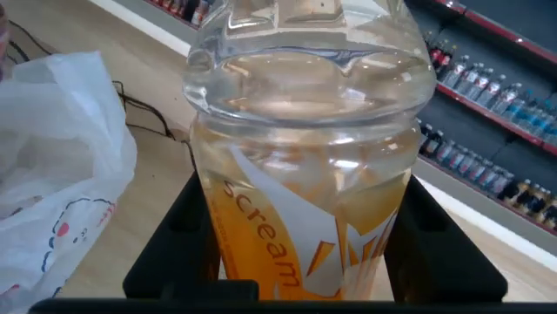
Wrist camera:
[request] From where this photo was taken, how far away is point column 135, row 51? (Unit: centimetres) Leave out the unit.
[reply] 51.4
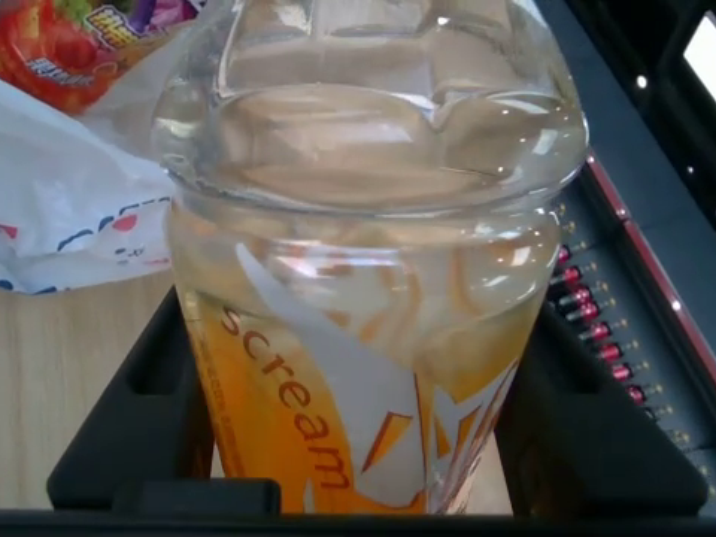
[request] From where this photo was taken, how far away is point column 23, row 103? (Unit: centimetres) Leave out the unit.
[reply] 14.3
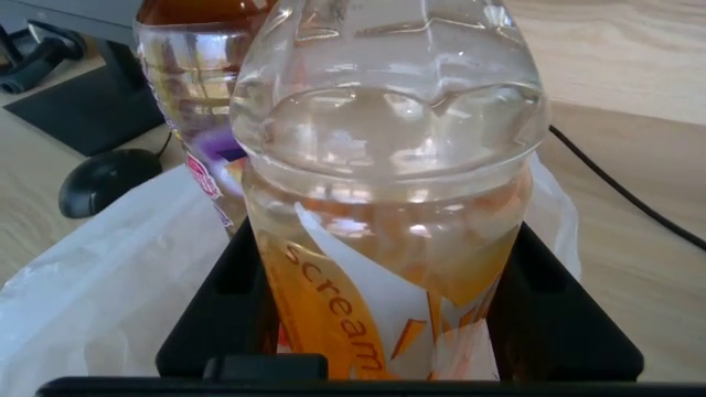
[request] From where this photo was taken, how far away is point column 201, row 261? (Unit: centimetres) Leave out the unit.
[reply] 19.3
